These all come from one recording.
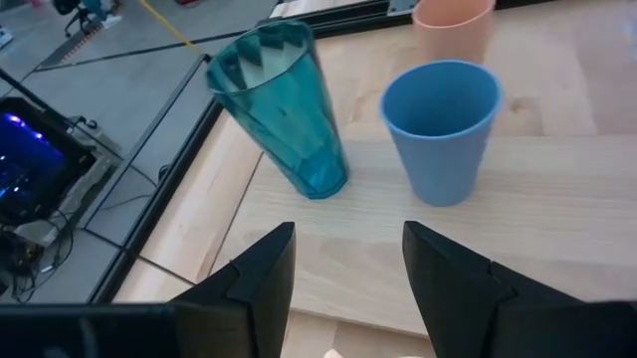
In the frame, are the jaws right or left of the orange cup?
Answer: Left.
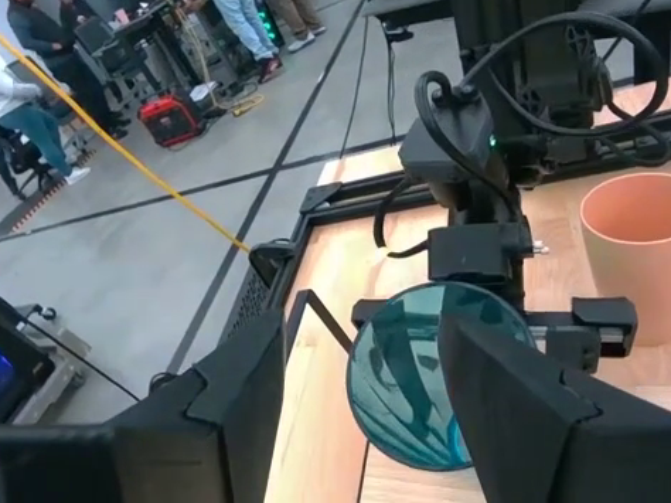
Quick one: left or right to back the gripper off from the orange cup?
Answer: Left.
